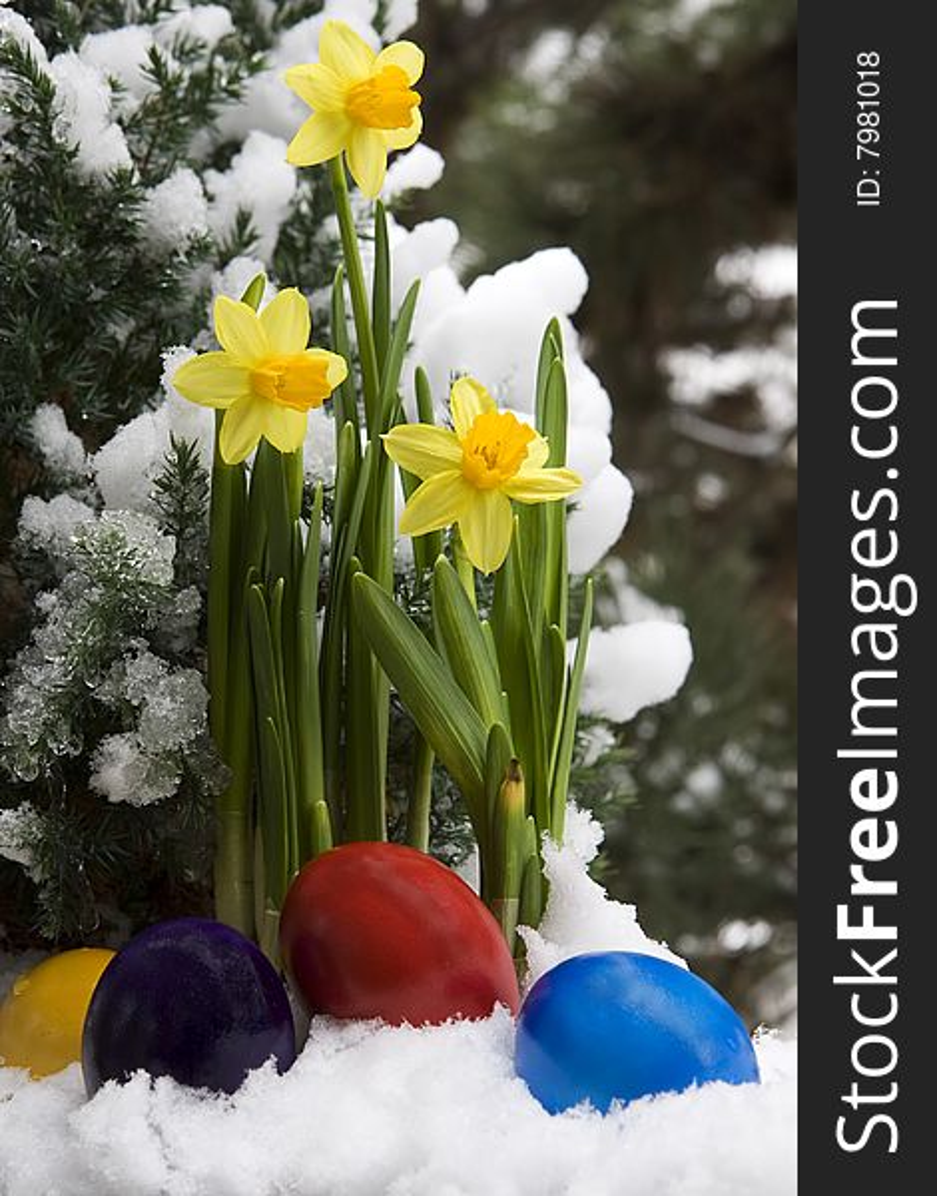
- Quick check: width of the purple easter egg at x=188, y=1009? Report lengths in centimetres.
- Roughly 4.7 centimetres
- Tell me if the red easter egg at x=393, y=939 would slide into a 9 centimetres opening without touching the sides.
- Yes
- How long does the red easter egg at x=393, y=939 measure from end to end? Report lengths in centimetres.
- Roughly 5.8 centimetres
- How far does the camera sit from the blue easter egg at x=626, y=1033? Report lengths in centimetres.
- Roughly 53.8 centimetres
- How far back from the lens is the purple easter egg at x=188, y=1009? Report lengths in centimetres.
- Roughly 54.5 centimetres
